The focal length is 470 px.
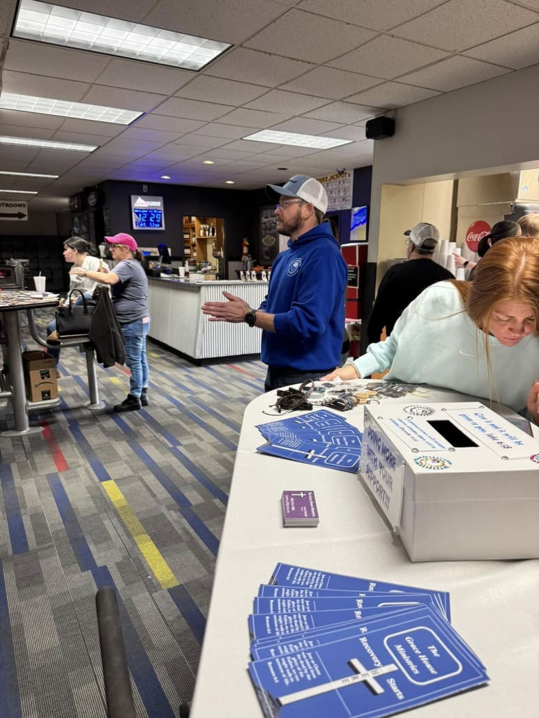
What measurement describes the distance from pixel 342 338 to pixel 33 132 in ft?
16.8

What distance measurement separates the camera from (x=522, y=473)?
2.53 ft

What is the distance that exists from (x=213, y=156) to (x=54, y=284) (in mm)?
10032

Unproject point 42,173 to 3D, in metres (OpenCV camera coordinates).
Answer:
(-4.02, -3.28, 8.28)

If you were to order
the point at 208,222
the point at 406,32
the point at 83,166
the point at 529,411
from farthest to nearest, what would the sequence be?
the point at 208,222 > the point at 83,166 > the point at 406,32 > the point at 529,411

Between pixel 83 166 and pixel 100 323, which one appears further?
pixel 83 166

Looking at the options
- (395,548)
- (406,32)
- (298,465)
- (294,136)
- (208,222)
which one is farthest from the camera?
(208,222)

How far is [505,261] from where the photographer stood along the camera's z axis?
3.92 ft

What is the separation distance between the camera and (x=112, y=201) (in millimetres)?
8906

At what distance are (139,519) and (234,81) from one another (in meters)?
3.32

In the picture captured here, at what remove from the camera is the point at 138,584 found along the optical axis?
6.30 ft

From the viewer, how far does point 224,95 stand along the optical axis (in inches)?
159

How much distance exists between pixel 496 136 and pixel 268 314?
9.44ft

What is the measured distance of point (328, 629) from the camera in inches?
25.8

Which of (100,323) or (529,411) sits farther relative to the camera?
(100,323)

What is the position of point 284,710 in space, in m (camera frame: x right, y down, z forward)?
(0.02, 0.41, 0.54)

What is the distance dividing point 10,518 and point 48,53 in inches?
120

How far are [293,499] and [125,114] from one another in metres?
4.88

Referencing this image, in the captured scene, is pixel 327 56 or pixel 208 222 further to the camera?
pixel 208 222

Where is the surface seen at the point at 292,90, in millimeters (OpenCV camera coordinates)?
(191, -2236, 3900)

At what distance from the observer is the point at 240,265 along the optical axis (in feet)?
33.3

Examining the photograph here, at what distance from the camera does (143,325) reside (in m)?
4.01

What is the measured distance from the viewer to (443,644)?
63 cm
